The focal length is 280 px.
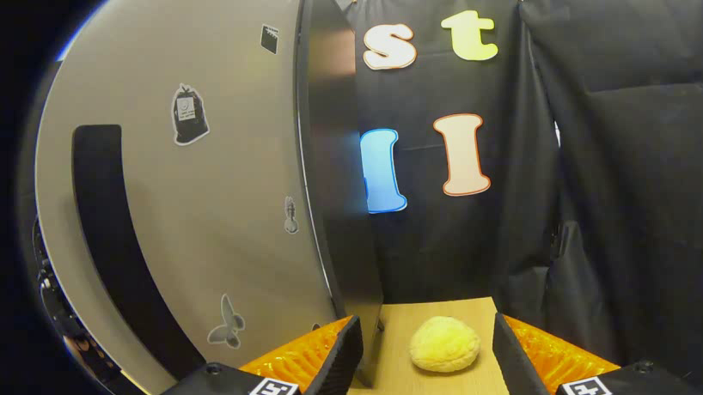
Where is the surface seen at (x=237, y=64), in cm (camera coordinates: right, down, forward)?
(-13.1, -15.2, 23.6)

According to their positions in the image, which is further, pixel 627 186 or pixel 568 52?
pixel 568 52

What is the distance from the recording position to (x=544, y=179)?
70.7 centimetres

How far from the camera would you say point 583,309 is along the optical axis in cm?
53.2

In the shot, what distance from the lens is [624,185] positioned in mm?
386

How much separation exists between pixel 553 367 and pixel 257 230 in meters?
0.270

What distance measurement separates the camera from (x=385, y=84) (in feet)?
2.825

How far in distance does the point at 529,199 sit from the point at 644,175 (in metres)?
0.440

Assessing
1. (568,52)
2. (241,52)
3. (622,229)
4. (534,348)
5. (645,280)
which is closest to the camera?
(534,348)

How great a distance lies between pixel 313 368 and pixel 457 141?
867 millimetres

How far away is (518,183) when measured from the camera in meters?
0.773

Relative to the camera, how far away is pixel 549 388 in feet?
0.167

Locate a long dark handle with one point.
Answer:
[113, 233]

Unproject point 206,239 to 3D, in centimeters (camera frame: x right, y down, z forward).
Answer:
(-12.0, 3.5, 19.6)

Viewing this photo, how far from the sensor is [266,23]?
269 mm

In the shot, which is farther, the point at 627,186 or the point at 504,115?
the point at 504,115

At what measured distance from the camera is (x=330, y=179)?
0.447 metres

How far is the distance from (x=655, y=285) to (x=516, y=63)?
907 millimetres
